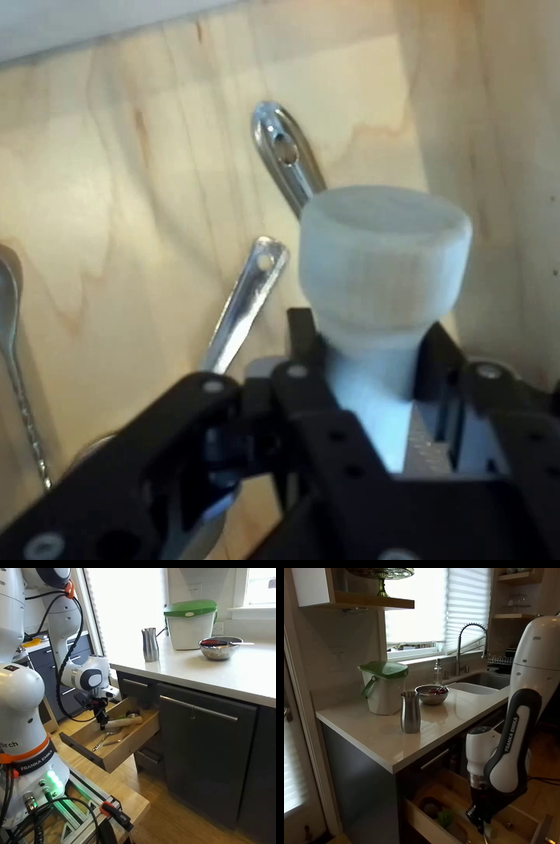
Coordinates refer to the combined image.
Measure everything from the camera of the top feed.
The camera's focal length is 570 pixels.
(1) What's the straight distance from point (513, 462) over to the pestle at (385, 256)?
Solution: 5 centimeters
(2) How far do you reckon point (54, 475) is from point (365, 67)?
Solution: 23 centimeters
(3) Where along the depth axis is the pestle at (385, 256), counting from the camera?
Solution: 13 centimeters
(4) Distance of point (407, 352) from the lens?
Solution: 15 centimeters
(5) how far is it point (407, 352) to point (413, 528)
Solution: 7 centimeters
(6) Find the distance between point (413, 528) and the camera.
Solution: 8 centimeters
(7) How far is point (297, 214) from me, looking through this camera?
Solution: 25 centimeters
(8) Let me know the depth of point (233, 90).
Solution: 24 centimeters
